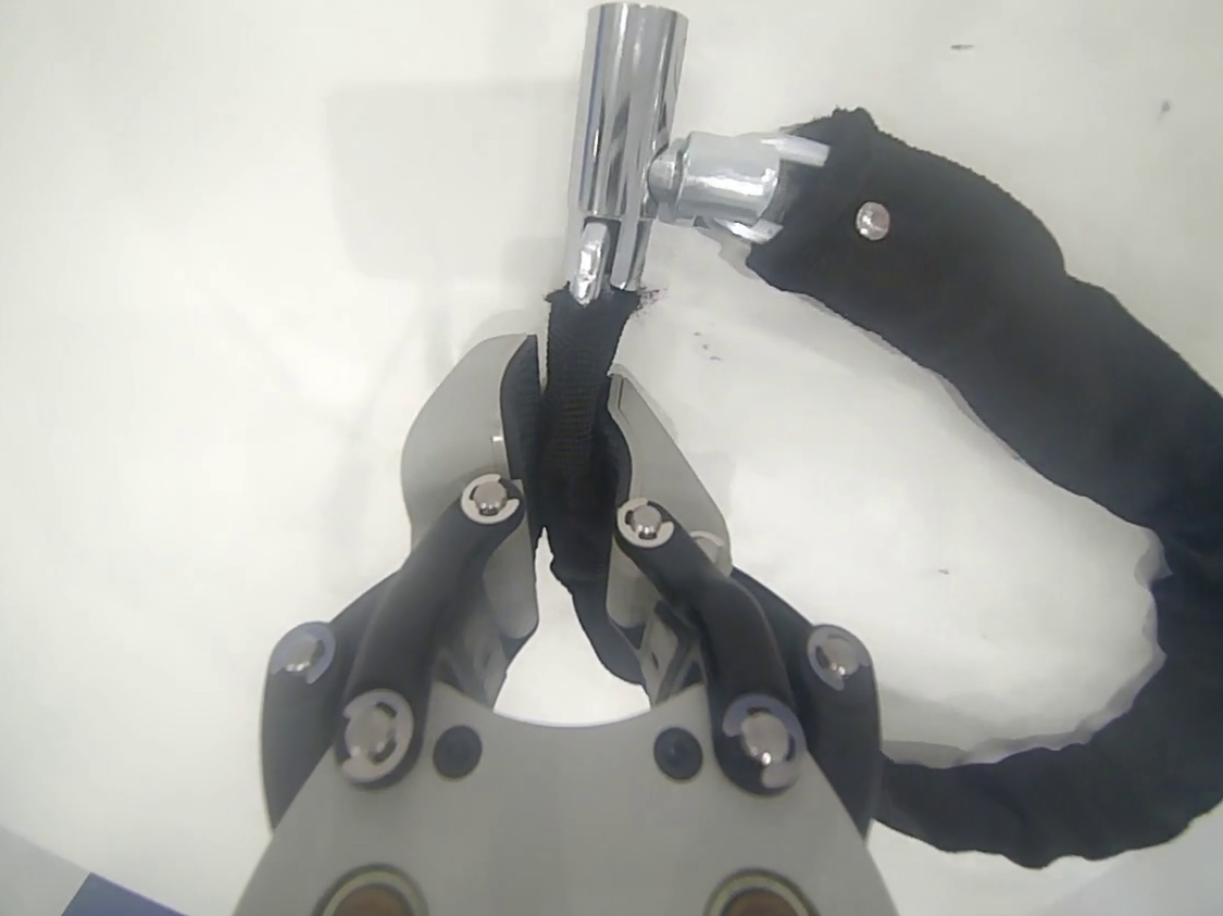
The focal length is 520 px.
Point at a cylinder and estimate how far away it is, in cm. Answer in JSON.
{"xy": [634, 47], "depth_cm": 8.7}
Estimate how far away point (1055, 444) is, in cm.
11.3
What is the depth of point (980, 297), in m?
0.10
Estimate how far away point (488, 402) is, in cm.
10.7
